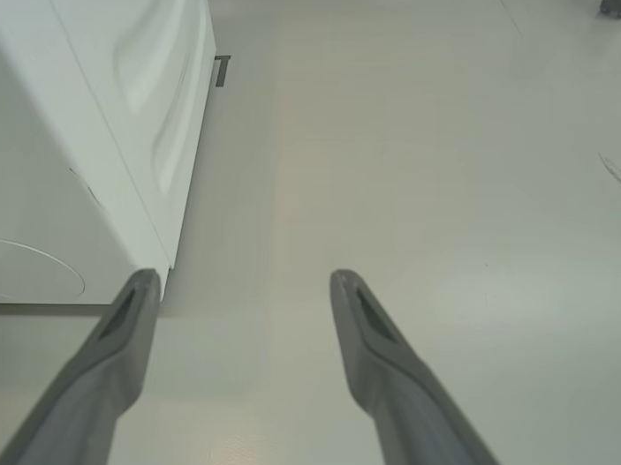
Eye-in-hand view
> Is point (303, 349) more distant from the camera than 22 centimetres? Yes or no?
yes
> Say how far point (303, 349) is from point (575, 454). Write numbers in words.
twenty-two centimetres
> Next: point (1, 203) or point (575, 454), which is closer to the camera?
point (1, 203)
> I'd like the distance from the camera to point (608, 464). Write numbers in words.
thirty-five centimetres
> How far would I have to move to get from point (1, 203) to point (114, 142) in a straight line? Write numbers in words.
nine centimetres
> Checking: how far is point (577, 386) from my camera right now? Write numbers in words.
thirty-nine centimetres
